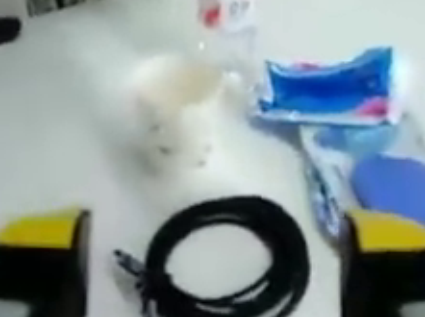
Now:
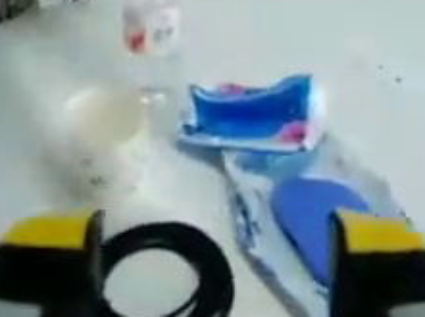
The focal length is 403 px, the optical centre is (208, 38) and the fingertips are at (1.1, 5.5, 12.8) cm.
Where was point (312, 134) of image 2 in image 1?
[394, 109]
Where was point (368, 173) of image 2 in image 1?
out of view
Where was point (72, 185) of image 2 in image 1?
[140, 158]
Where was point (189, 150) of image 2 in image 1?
[264, 126]
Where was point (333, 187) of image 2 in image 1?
[414, 166]
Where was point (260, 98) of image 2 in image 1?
[339, 73]
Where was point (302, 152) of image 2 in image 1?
[384, 127]
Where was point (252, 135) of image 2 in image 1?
[331, 110]
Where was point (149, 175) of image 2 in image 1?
[220, 150]
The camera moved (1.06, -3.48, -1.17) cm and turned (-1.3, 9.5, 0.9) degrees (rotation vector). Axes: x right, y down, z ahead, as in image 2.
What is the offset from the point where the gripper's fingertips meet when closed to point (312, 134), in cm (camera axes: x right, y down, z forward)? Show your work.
Match in image 1: (394, 109)
Lens distortion: noticeable, but triangulation still works here
With the camera's turn undone = (394, 109) rotated by (1.3, -9.5, -0.9) degrees = (318, 93)
Parallax in y = 93 - 134 = -41 px
Pixels from centre = 93 - 38 = 55 px
Depth = (focal length × move down - pixels from centre × move ahead) / parallax = (403 × (-3.48) - 55 × (-1.17)) / (-41) = (-1402.44 - (-64.35)) / (-41) = -1338.09 / (-41) = 32.6 cm
Right of the camera ≈ 8.8 cm
Down from the camera ≈ 8.2 cm
From the fingertips = (right, down, depth) - fingertips = (8.8, 8.2, 32.6) - (1.1, 5.5, 12.8) = (7.7, 2.7, 19.8) cm
Between the fingers? no
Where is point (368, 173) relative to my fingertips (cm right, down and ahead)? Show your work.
Match in image 1: out of view, so can't triangulate
Depth by eye ≈ 32.1 cm
Right of the camera ≈ 14.0 cm
Down from the camera ≈ 11.9 cm
From the fingertips = (right, down, depth) - fingertips = (14.0, 11.9, 32.1) - (1.1, 5.5, 12.8) = (12.9, 6.4, 19.3) cm
Between the fingers? no
